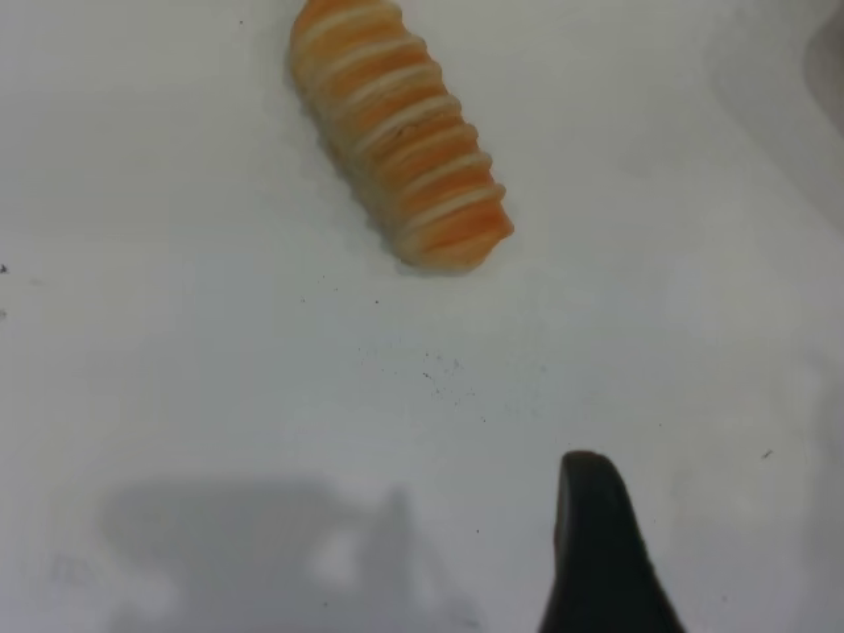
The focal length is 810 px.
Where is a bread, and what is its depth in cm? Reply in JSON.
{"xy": [367, 78], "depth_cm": 31.4}
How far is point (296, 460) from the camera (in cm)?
32.1
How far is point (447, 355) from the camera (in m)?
0.346
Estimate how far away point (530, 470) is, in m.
0.339
